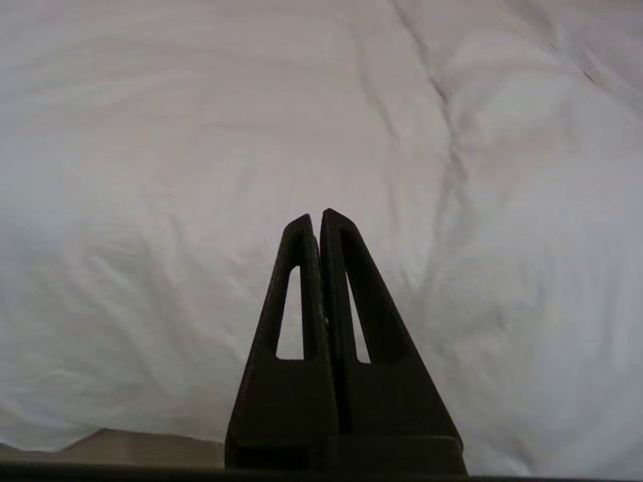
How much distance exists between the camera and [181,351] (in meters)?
0.572

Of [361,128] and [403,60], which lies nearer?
[361,128]

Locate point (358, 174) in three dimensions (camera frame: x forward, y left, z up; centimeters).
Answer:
(63.0, -5.1, 9.4)

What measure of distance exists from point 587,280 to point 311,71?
1.877 feet

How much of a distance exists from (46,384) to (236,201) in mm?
359

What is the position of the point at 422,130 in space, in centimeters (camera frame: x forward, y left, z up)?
(74.1, -16.5, 18.3)

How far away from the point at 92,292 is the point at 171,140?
0.232 m

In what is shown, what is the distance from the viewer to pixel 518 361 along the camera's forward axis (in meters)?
0.557

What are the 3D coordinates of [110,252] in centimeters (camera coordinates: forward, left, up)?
(50.9, 25.6, -1.4)

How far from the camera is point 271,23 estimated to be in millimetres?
943

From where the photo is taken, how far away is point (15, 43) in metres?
0.673

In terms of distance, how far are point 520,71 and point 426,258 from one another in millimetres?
427

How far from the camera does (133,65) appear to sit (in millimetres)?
709

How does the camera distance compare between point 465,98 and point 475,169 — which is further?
point 465,98

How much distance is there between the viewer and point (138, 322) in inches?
21.52

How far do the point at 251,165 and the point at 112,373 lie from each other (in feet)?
1.140

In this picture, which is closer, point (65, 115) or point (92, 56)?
point (65, 115)

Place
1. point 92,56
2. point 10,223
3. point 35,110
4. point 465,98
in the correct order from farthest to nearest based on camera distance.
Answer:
point 465,98, point 92,56, point 35,110, point 10,223

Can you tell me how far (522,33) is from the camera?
3.474 feet

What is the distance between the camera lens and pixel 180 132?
24.08 inches

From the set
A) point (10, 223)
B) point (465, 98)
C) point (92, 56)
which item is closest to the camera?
point (10, 223)

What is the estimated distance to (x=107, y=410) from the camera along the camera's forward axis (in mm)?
615

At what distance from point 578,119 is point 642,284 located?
292 millimetres
